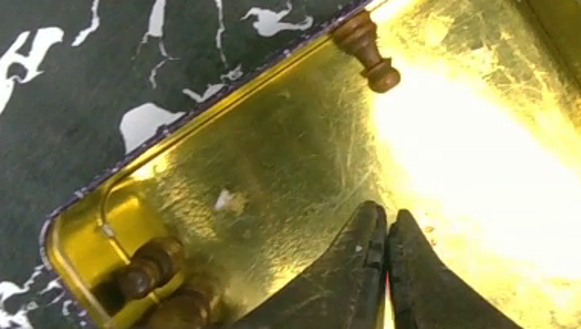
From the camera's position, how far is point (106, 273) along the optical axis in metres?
0.22

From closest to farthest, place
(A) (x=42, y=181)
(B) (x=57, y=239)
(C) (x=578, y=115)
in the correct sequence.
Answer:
(B) (x=57, y=239), (C) (x=578, y=115), (A) (x=42, y=181)

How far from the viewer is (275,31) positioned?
23.7 cm

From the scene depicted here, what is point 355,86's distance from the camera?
0.23m

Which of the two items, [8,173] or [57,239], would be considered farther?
[8,173]

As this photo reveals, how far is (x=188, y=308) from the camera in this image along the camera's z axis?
23.2 cm

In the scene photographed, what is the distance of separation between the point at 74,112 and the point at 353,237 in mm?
156

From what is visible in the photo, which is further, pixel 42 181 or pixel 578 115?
pixel 42 181

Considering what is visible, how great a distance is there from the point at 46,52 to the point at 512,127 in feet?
0.55

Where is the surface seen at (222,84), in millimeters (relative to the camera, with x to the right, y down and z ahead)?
(-23, -28, 241)

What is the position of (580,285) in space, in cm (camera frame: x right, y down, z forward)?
(10.8, 4.5, 23.4)

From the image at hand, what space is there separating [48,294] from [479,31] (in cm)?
18.2

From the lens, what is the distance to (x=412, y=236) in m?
0.12

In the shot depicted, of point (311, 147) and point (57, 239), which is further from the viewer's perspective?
point (311, 147)

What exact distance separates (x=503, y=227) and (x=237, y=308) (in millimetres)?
101

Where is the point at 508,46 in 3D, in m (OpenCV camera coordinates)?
(0.078, -0.042, 0.226)

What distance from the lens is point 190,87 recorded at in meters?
0.24

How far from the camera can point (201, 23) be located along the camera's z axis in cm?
23.9

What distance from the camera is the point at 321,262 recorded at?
0.352 feet

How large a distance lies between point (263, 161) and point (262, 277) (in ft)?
0.14

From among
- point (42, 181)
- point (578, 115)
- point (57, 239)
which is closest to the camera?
point (57, 239)

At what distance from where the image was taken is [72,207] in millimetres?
201

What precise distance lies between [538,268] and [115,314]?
14.5 cm
